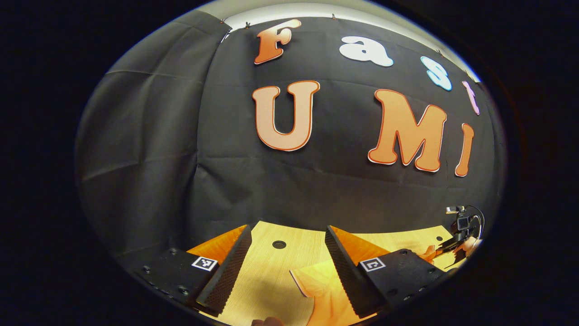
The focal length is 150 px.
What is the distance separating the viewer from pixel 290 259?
423 mm

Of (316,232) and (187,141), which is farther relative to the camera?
(316,232)

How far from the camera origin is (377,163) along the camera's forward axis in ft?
1.559

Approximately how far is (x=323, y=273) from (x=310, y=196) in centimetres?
36.4

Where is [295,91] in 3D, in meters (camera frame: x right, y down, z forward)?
(0.021, -0.332, 0.496)

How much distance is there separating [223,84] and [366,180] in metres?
0.800

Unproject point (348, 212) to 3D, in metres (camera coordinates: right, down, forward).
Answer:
(0.259, 0.229, 0.571)

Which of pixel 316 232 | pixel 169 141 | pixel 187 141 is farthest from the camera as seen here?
pixel 316 232

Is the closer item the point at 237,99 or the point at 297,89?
the point at 297,89

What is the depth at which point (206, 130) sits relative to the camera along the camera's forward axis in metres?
0.562

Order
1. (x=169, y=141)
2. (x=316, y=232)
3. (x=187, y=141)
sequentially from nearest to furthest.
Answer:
(x=169, y=141)
(x=187, y=141)
(x=316, y=232)

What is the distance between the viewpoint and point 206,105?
53.5 cm

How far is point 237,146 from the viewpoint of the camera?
24.22 inches

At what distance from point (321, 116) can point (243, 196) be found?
1.771 feet

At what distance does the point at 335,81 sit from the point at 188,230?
99.0 centimetres

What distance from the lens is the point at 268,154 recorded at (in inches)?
24.77

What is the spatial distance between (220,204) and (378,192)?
73.3 cm

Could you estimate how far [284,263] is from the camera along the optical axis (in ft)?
1.305

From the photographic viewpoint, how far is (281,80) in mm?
506

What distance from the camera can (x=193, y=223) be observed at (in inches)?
21.72

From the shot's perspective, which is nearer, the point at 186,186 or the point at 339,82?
the point at 339,82

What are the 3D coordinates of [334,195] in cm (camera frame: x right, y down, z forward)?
(18.5, 13.7, 56.8)

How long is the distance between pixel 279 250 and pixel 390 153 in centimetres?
59.0
